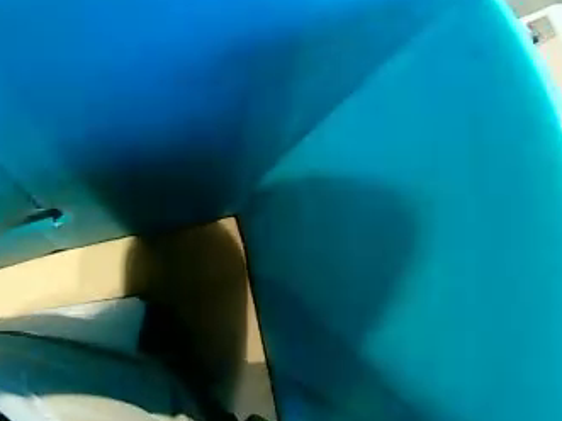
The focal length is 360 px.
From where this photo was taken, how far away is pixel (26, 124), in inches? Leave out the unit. 1.8
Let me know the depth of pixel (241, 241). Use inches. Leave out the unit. 6.1
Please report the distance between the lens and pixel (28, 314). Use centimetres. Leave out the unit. 11.2
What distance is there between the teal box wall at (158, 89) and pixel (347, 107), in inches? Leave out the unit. 1.5
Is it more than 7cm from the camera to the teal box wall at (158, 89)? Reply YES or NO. NO
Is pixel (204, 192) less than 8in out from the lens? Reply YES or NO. YES
